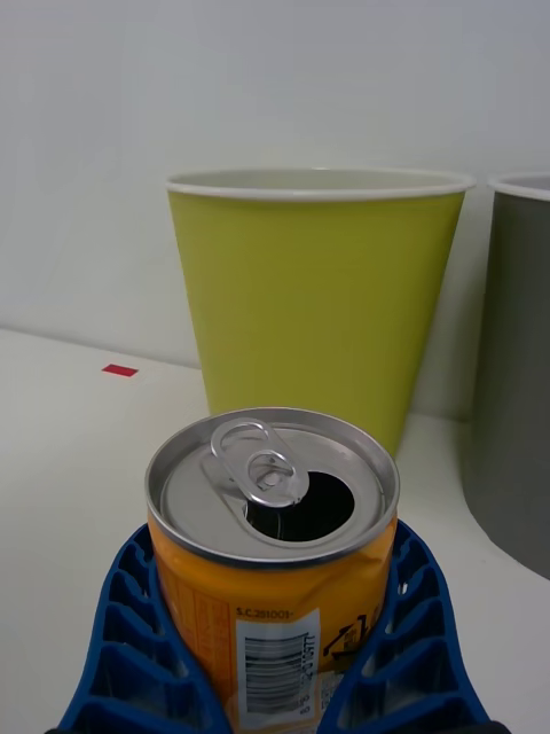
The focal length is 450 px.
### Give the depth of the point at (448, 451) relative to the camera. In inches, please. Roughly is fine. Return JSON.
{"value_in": 16}

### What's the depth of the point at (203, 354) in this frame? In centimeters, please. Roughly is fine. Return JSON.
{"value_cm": 33}

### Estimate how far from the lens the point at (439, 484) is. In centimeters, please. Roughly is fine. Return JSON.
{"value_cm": 37}

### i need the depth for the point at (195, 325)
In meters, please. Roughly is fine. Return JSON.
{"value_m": 0.32}

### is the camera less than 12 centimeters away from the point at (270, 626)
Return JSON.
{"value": true}

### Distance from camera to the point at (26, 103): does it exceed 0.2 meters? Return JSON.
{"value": true}

